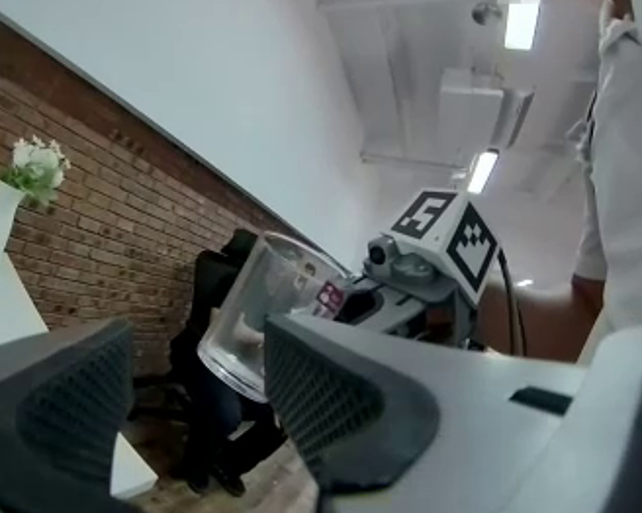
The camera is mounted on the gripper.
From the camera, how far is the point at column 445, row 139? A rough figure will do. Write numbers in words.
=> Two hundred ninety-three centimetres.
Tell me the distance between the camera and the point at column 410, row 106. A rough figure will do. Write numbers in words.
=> Three hundred twenty-eight centimetres.
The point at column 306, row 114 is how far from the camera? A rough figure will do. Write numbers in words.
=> Two hundred eight centimetres.
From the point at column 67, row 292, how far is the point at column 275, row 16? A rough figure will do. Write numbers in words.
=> One hundred eighty-seven centimetres.
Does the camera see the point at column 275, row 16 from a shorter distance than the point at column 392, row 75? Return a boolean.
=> True
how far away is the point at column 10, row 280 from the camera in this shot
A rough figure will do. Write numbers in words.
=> Forty-six centimetres.
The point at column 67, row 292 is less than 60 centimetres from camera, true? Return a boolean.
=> False
